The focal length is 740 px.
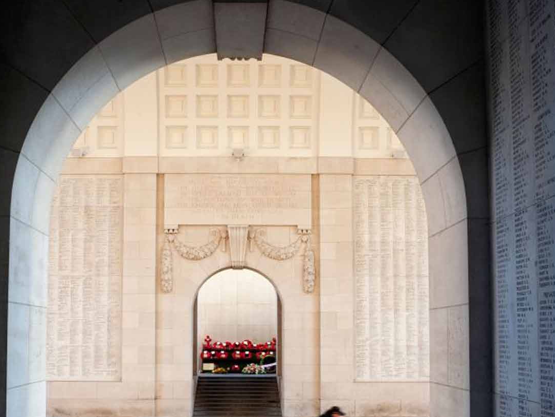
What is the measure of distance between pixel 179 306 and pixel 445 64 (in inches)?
529

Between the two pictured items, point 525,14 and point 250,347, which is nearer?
point 525,14

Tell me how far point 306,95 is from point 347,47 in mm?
13000

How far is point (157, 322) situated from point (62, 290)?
7.89 feet

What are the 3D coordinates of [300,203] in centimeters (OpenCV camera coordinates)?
(55, -10, 1818)

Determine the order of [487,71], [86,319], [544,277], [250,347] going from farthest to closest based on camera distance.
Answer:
[250,347] → [86,319] → [487,71] → [544,277]

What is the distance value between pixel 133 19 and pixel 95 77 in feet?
2.15

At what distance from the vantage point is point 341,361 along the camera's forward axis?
17.6 meters

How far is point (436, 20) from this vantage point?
5134 millimetres

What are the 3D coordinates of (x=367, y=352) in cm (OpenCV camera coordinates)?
(217, 348, 1781)

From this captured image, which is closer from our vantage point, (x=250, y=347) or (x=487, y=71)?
(x=487, y=71)

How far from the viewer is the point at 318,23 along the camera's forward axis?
5.33 metres

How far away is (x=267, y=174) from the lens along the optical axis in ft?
59.7

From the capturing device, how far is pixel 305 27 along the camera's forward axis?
5474 mm

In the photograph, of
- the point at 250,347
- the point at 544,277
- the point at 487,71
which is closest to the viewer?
the point at 544,277

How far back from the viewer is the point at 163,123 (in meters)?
18.1

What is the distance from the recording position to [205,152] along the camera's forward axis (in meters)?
18.1

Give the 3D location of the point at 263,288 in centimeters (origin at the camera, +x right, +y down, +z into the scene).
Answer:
(-54, 299, 2751)

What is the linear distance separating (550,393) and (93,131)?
15650 millimetres

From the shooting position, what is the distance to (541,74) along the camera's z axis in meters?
4.10

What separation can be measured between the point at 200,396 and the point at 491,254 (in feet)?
54.1

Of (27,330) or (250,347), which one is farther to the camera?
(250,347)

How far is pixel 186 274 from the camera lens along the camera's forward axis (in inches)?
701
